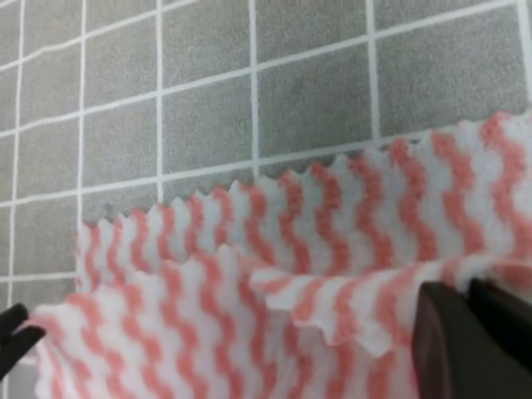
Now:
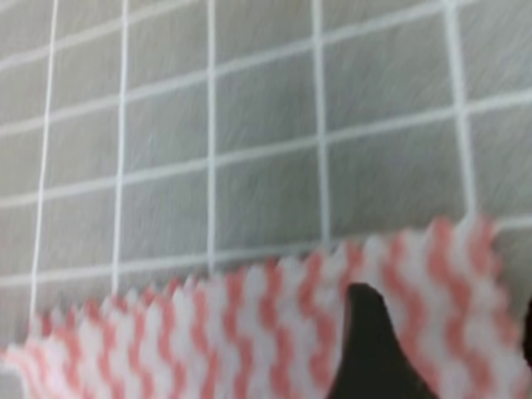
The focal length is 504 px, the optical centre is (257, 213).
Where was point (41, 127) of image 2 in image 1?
[78, 48]
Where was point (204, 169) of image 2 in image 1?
[247, 77]
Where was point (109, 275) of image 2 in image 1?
[154, 186]
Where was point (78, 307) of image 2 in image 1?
[125, 217]
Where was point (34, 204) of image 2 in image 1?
[75, 120]
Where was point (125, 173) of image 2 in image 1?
[165, 86]
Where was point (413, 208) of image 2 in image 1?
[469, 101]
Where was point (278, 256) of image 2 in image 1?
[326, 157]
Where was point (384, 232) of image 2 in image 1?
[437, 127]
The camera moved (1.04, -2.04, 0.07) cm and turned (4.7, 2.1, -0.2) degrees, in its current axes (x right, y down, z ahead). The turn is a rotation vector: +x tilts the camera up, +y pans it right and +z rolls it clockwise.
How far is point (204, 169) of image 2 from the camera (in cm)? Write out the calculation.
Match in image 1: (247, 77)
Lens distortion: small
With the camera's turn undone = (247, 77) rotated by (-4.7, -2.1, 0.2) degrees = (229, 120)
Shift in y = 120 − 169 = -49 px
Pixels from centre = 120 − 213 = -93 px
Depth = (focal length × move down − pixels from centre × move ahead) / shift = (504 × (-2.04) − (-93) × 0.07) / (-49) = (-1028.16 − (-6.51)) / (-49) = -1021.65 / (-49) = 20.8 cm
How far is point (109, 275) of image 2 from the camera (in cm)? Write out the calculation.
Match in image 1: (154, 186)
Lens distortion: small
With the camera's turn undone = (154, 186) rotated by (-4.7, -2.1, 0.2) degrees = (135, 227)
Shift in y = 227 − 275 = -48 px
Pixels from centre = 227 − 213 = 14 px
Depth = (focal length × move down − pixels from centre × move ahead) / shift = (504 × (-2.04) − 14 × 0.07) / (-48) = (-1028.16 − 0.98) / (-48) = -1029.14 / (-48) = 21.4 cm
